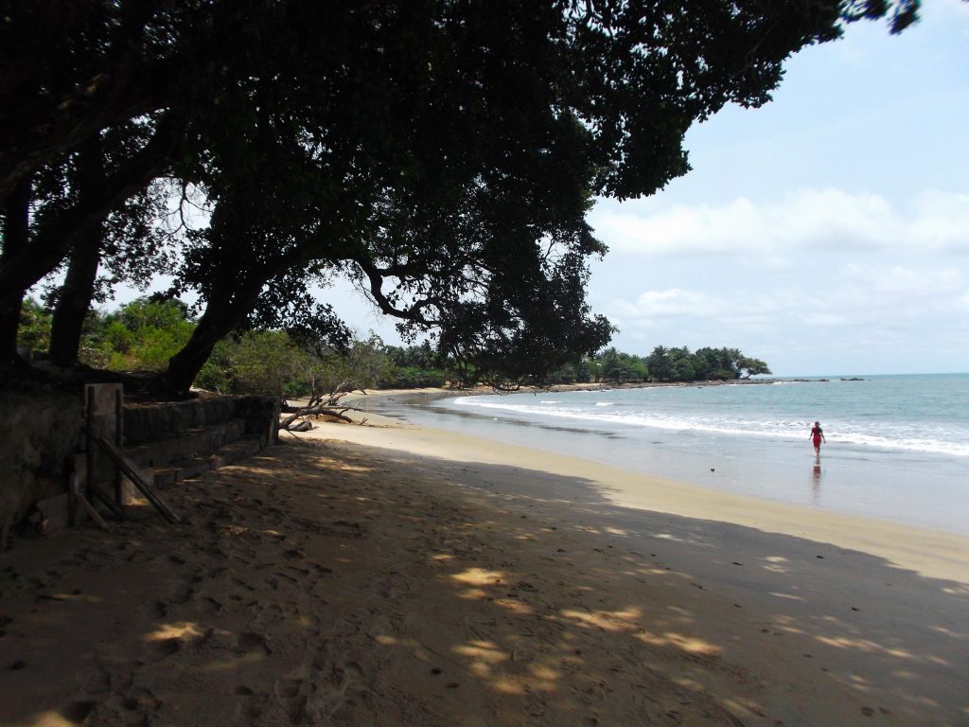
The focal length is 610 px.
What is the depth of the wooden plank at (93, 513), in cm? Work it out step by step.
Edges: (75, 494), (107, 530)
Real size ≈ 35.6 cm
Size in the image = √((107 - 75)² + (530 - 494)²) = 48 px
Distance from the camera = focal length · real size / size in the image = 610 · 35.6 / 48 = 452.4 cm
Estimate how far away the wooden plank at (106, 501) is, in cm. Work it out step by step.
Edges: (90, 488), (126, 517)
Real size ≈ 36.8 cm
Size in the image = √((126 - 90)² + (517 - 488)²) = 46 px
Distance from the camera = focal length · real size / size in the image = 610 · 36.8 / 46 = 488.0 cm
